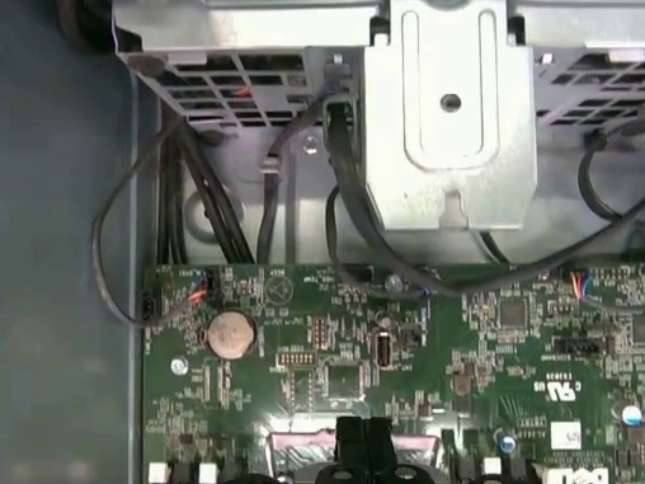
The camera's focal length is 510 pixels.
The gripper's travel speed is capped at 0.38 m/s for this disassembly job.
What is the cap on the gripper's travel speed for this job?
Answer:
The gripper's travel speed is capped at 0.38 m/s.
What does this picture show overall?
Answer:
It shows the inside of an opened computer, with a green circuit board, black cables and silver metal parts, and a dark gripper at the bottom edge.
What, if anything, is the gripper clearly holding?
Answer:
Nothing that can be seen
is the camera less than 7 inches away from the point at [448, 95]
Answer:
Yep
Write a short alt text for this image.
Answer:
A robot's wrist camera looks down at a green circuit board and cables inside a metal computer case.
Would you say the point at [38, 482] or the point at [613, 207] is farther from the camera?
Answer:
The point at [613, 207]
